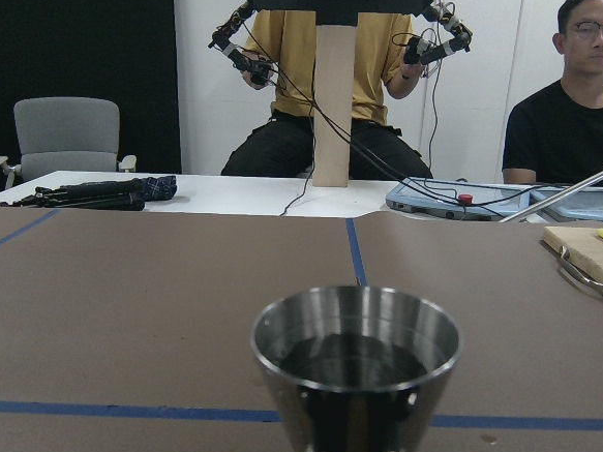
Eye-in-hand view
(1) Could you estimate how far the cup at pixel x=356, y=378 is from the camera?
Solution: 12.7 cm
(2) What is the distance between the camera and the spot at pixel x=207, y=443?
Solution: 26.6 cm
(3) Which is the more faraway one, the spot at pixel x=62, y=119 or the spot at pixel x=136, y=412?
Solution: the spot at pixel x=62, y=119
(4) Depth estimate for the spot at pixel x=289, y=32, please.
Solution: 157.6 cm
